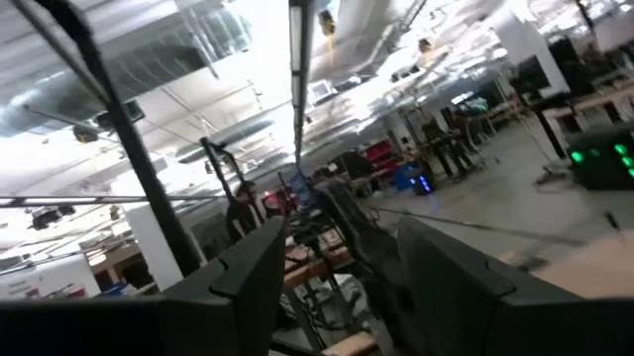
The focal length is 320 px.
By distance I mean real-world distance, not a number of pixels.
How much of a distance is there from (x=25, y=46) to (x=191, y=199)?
3.25 meters

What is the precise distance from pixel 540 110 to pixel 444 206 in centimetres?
189.6

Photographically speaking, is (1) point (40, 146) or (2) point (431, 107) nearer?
(1) point (40, 146)

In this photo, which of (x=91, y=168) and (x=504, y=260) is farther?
(x=91, y=168)

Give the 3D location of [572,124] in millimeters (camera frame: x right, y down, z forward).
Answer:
(2833, -575, 3525)

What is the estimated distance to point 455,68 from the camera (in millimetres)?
5200

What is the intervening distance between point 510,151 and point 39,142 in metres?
6.30

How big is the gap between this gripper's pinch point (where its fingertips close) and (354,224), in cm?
51.2

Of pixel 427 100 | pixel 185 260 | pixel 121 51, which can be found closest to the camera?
pixel 185 260

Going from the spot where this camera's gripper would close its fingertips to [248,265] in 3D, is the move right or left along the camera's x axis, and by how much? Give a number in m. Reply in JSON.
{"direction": "left", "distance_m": 0.025}

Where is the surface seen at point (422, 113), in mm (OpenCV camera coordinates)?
(1832, -1080, 5512)

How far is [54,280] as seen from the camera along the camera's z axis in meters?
4.26

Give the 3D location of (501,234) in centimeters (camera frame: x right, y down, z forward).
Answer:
(189.3, 59.7, 325.7)

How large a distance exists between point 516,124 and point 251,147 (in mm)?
4453

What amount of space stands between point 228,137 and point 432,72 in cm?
351.1

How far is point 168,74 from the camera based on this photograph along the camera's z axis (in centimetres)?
271.1

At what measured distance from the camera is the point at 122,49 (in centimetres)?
226.0

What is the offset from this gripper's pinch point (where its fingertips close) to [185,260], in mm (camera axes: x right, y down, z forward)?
(-298, 169, 604)

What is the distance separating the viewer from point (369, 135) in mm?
5538

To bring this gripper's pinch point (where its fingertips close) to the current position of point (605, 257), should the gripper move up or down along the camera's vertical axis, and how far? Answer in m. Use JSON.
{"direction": "down", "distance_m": 0.098}

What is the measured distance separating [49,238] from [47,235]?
0.05m

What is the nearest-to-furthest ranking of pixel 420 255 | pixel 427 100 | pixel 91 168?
pixel 420 255 < pixel 91 168 < pixel 427 100

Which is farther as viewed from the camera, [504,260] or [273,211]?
[273,211]

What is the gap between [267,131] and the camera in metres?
5.15

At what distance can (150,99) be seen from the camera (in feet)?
11.68

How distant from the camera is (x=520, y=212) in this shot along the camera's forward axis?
11.504 ft

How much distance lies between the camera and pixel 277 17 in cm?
275.3
